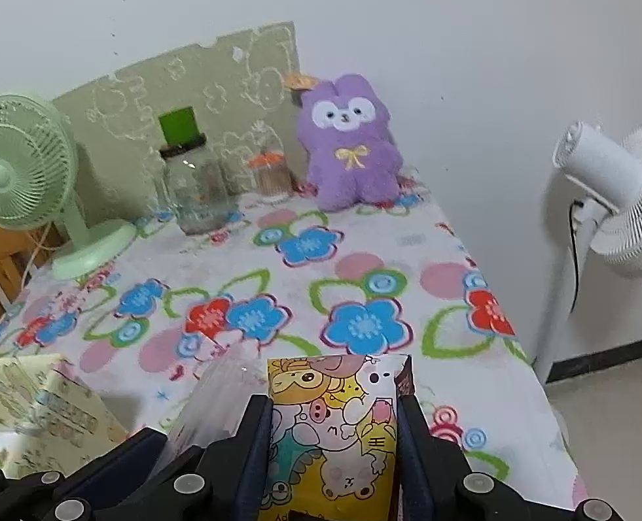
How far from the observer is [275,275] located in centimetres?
45.5

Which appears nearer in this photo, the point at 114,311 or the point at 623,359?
the point at 114,311

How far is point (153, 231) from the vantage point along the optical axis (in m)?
0.655

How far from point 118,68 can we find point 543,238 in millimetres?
903

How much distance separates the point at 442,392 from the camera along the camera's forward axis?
0.914 feet

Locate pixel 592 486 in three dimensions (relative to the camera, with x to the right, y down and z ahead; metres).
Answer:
(0.710, 0.567, 0.746)

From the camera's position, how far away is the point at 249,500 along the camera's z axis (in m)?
0.077

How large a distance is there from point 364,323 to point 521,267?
61.3 cm

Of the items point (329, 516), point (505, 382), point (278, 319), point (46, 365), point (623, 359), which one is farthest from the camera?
point (623, 359)

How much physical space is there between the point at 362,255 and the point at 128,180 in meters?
0.496

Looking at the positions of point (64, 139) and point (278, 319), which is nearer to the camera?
point (278, 319)

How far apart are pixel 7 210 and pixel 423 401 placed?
23.64 inches

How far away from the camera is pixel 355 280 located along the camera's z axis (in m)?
0.422

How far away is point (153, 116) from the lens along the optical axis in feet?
2.097

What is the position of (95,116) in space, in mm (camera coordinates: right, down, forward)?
(-410, -276, 625)

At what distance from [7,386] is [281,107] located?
56.8 cm

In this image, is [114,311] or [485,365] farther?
[114,311]

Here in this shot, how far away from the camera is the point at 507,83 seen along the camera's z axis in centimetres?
61.7

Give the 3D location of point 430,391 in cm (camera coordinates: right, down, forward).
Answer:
(8.2, 9.7, 28.2)

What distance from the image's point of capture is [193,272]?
50.0cm

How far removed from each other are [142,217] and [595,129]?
32.54 inches

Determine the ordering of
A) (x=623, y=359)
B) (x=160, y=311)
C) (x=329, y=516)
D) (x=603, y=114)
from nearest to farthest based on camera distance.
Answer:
(x=329, y=516)
(x=160, y=311)
(x=603, y=114)
(x=623, y=359)

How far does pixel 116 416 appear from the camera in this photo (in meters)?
0.309
